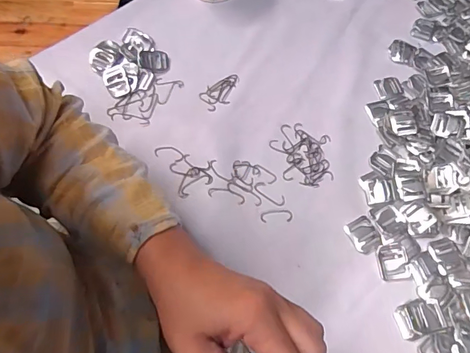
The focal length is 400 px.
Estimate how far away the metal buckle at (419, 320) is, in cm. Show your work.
Edge pixels: (398, 326), (436, 311)
Physical span ~ 3.9 cm
Apparent span = sqrt((436 - 398)**2 + (326 - 311)**2) = 41 px
Distance = focal length * physical span / apparent span = 400 * 3.9 / 41 = 38.0 cm
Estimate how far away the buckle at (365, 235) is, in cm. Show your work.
Edge pixels: (354, 220), (374, 252)
Physical span ~ 4.1 cm
Apparent span = sqrt((374 - 354)**2 + (252 - 220)**2) = 38 px
Distance = focal length * physical span / apparent span = 400 * 4.1 / 38 = 43.2 cm
